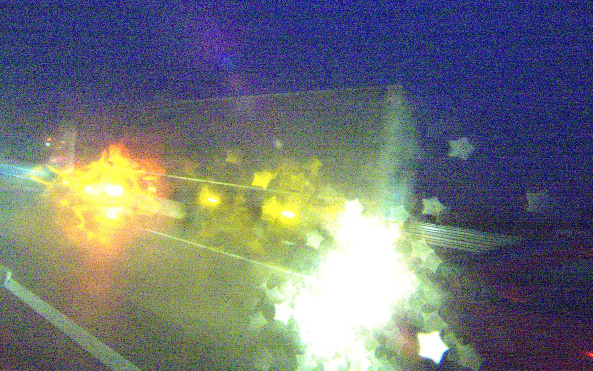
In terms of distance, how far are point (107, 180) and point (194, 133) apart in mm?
5214

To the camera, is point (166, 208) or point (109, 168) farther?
point (109, 168)

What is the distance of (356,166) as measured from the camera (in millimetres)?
6728

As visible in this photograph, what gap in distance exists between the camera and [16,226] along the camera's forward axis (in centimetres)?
663

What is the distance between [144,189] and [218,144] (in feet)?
12.6

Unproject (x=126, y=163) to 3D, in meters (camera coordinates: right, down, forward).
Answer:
(-6.36, -1.07, 11.31)

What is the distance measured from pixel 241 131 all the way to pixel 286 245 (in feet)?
11.0

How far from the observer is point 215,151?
9030 mm

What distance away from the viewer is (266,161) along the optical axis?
316 inches

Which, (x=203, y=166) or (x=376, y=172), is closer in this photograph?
(x=376, y=172)

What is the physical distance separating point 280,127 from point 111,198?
8111mm

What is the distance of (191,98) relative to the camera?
383 inches

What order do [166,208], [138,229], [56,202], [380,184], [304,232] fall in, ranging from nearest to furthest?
[380,184], [304,232], [138,229], [166,208], [56,202]

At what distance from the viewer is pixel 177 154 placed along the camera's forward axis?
9871 mm

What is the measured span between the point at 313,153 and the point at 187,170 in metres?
4.59

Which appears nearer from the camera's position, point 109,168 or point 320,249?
point 320,249

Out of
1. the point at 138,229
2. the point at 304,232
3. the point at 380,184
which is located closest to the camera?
the point at 380,184

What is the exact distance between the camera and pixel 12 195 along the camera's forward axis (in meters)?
11.6

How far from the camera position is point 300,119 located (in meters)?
7.59

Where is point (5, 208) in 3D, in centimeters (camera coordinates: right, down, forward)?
(-831, 41, 865)

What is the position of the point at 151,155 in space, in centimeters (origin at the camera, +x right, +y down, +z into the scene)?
(-504, -126, 1053)

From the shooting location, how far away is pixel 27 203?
10.2 m

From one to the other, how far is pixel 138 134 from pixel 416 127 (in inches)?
379
